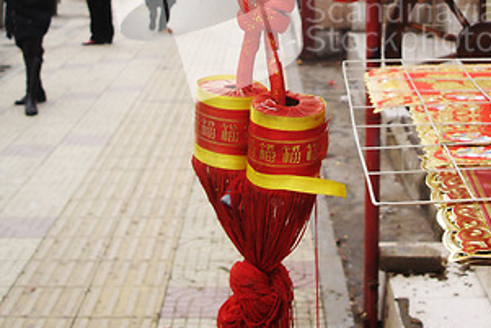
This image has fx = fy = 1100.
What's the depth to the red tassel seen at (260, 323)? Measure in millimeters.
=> 1126 mm
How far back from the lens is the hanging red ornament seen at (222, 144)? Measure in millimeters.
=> 1124 mm
